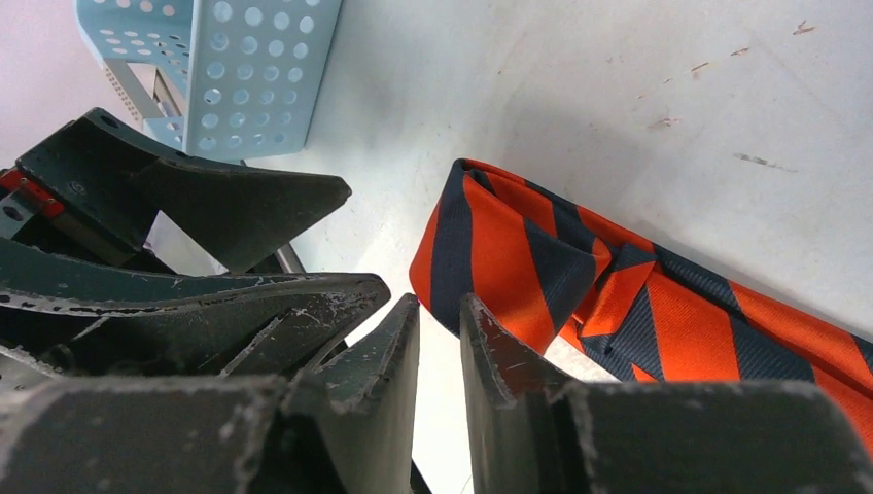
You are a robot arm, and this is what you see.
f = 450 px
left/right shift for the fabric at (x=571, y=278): Right: 4 cm.
